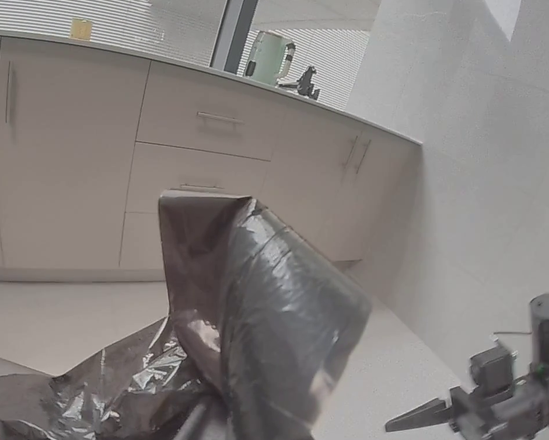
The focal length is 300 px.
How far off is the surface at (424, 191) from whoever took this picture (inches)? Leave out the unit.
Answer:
53.1
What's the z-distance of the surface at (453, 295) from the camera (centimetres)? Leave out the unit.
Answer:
121.0
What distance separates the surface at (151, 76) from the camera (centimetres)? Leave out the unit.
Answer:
68.7
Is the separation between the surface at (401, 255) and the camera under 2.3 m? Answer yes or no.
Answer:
Yes.
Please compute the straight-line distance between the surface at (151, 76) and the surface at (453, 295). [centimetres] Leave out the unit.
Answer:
140.1
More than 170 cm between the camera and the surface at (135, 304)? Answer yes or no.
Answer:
No.
